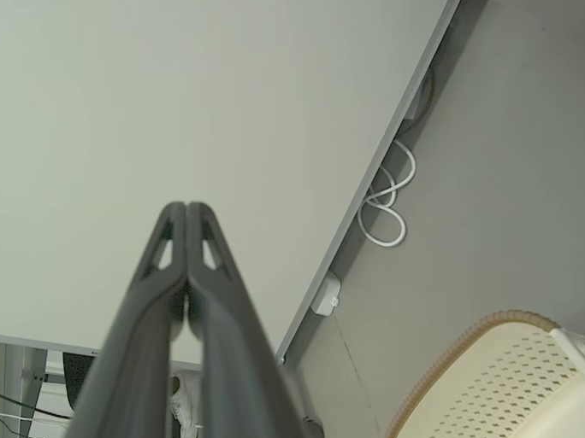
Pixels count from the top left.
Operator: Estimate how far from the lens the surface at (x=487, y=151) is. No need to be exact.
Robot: 70 centimetres
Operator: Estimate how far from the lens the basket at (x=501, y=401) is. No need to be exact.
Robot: 55 centimetres
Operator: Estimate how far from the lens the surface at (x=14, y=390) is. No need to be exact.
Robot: 108 centimetres
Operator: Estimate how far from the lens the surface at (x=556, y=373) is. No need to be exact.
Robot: 52 centimetres
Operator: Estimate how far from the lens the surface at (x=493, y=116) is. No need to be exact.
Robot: 70 centimetres
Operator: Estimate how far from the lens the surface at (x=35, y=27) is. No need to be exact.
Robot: 54 centimetres
